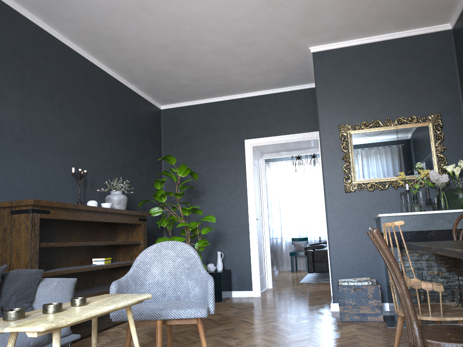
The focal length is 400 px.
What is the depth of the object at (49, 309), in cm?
157.3
